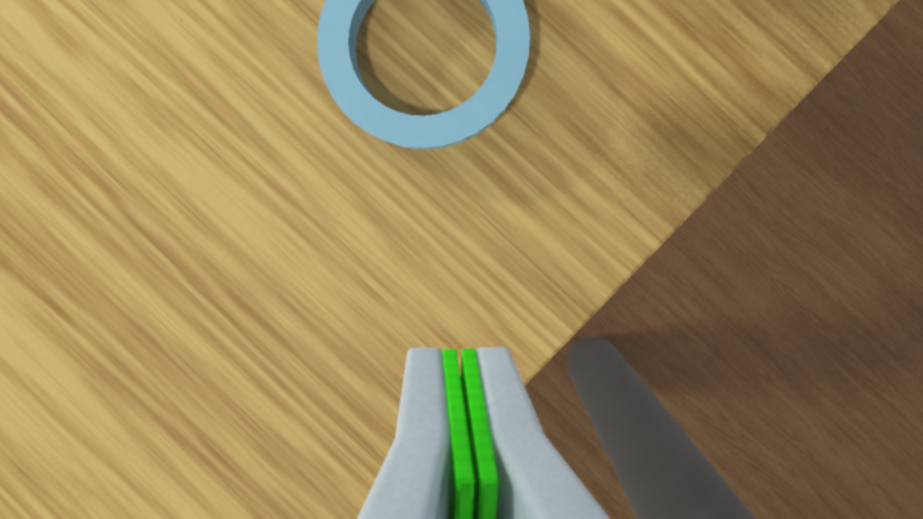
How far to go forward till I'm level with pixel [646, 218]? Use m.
Still 0.264 m.
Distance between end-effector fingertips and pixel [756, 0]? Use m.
roughly 0.347 m
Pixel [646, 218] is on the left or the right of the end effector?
That's right.
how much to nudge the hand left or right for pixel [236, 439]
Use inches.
Best guess: 4.0 in to the left.
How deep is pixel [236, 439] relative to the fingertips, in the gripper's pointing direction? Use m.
I'd say 0.243 m.
